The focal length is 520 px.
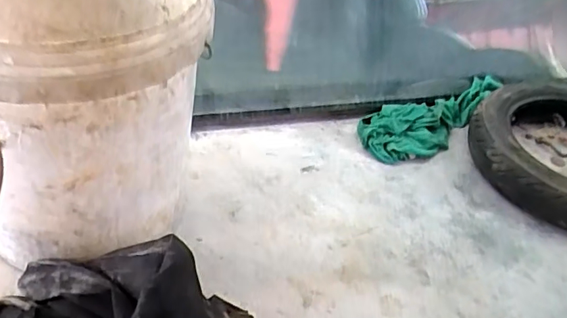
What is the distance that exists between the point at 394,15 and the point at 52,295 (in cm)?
81.4

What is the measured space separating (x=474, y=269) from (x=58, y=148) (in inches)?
22.61

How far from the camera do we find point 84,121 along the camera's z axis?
498 millimetres

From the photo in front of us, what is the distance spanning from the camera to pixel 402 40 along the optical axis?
1.123 metres

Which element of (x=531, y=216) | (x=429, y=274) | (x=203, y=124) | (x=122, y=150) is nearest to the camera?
(x=122, y=150)

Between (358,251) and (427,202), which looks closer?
(358,251)

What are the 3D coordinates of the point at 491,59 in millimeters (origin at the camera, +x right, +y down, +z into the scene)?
(456, -218, 1150)

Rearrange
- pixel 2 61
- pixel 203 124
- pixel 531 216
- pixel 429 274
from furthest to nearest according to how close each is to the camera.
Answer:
pixel 203 124, pixel 531 216, pixel 429 274, pixel 2 61

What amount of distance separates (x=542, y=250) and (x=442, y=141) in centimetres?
25.6

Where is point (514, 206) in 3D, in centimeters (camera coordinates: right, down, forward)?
(37.8, 7.8, 85.8)

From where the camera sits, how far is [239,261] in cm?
73.5

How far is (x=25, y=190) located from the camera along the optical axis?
55.6 cm

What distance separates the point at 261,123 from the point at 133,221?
38.2 cm

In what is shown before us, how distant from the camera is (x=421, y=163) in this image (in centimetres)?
92.2

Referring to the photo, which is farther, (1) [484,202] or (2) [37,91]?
(1) [484,202]

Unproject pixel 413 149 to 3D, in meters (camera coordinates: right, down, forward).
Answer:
(0.230, -0.017, 0.929)

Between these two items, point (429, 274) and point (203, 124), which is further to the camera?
point (203, 124)

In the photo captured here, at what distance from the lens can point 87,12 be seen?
71.8 centimetres

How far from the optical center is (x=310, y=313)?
0.678m

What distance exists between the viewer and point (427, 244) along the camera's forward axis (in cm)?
78.8

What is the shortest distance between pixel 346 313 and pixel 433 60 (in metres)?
0.671

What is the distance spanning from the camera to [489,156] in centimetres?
86.6

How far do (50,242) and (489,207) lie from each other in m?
0.656
